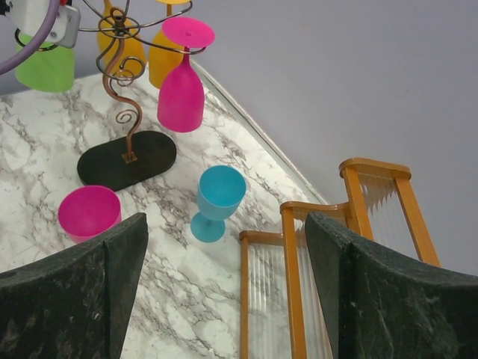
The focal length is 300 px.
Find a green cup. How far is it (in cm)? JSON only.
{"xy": [47, 71], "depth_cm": 45.6}
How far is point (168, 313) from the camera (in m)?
0.522
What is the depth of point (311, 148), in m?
0.727
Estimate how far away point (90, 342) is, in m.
0.089
